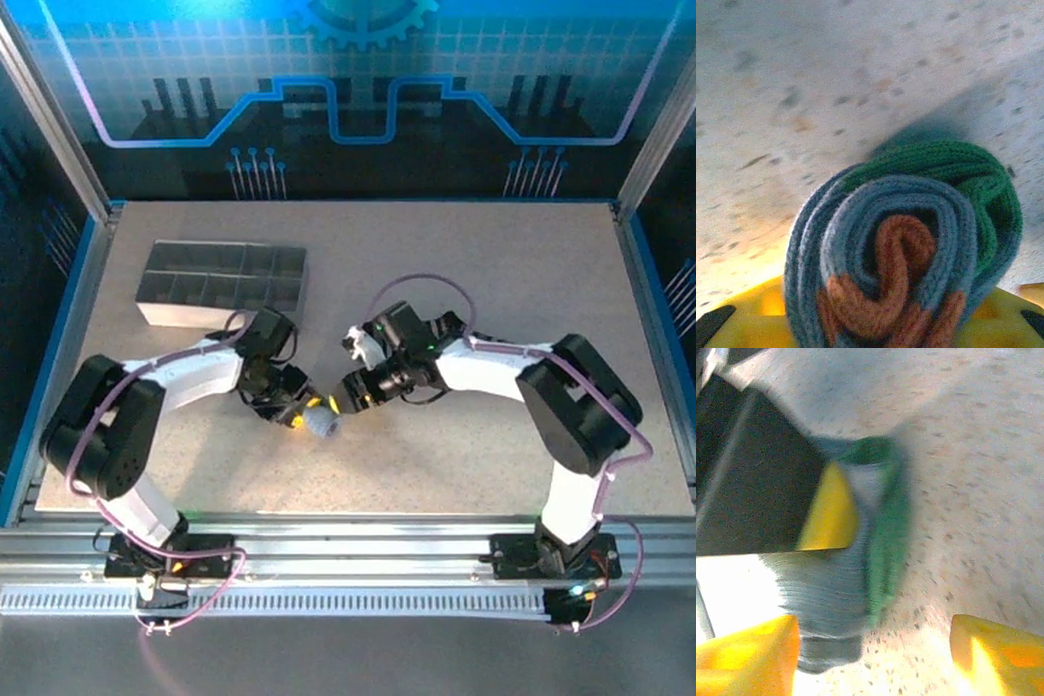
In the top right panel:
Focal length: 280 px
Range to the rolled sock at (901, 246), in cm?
6.0
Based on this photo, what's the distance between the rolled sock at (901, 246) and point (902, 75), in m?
0.037
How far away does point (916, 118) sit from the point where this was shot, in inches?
2.8
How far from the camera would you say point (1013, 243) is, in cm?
7.1
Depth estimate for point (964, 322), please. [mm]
58
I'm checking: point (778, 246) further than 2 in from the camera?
yes
